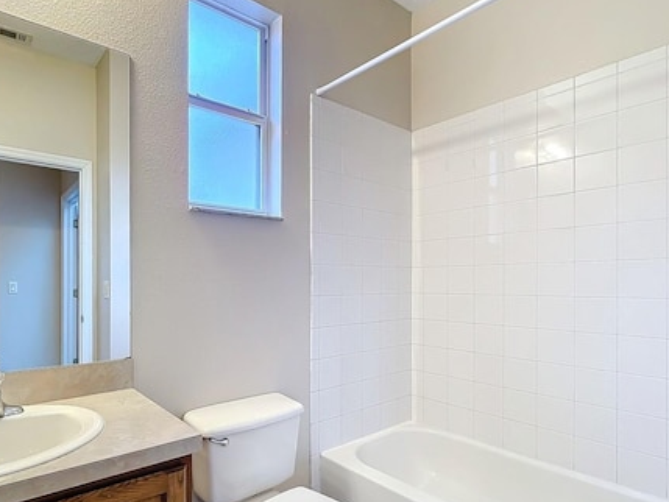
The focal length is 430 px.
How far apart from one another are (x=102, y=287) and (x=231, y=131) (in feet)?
2.91

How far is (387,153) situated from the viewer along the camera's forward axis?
2393 mm

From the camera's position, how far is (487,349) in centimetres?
216

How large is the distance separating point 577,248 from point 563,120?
56cm

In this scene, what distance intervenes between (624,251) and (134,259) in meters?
1.86

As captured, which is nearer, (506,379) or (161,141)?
(161,141)

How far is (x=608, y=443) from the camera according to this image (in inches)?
70.3

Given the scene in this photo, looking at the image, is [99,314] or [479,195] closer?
[99,314]

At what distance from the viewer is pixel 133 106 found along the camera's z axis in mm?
1459

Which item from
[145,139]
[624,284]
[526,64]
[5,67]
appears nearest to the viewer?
[5,67]

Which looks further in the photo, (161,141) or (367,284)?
(367,284)

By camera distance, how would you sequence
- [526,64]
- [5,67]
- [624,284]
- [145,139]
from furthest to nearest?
[526,64] > [624,284] > [145,139] > [5,67]

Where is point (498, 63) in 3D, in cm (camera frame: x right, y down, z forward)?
(78, -89, 223)

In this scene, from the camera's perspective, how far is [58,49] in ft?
4.40

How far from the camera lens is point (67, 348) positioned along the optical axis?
1.28 m

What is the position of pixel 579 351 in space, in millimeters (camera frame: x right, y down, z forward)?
(1031, 435, 1893)

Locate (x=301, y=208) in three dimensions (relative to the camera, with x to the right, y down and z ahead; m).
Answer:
(-0.16, -0.19, 1.96)

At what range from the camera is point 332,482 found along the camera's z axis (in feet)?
6.25

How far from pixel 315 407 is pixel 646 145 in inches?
67.2

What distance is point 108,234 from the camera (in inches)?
54.1

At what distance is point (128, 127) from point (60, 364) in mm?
794

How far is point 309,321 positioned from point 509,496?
1.22 metres

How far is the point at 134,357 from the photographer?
1403 mm
